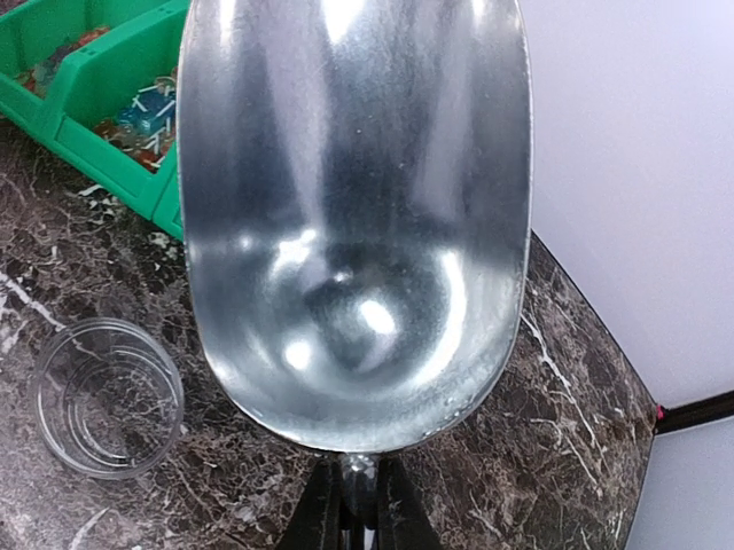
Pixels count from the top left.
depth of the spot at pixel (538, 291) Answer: around 439 millimetres
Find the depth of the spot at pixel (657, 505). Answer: around 403 millimetres
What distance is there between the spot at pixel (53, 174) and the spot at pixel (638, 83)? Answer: around 580 millimetres
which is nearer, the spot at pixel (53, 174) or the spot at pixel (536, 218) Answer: the spot at pixel (53, 174)
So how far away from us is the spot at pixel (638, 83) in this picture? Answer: around 325 millimetres
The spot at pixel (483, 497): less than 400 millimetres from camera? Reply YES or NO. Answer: YES
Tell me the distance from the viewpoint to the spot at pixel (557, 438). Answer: around 359 millimetres
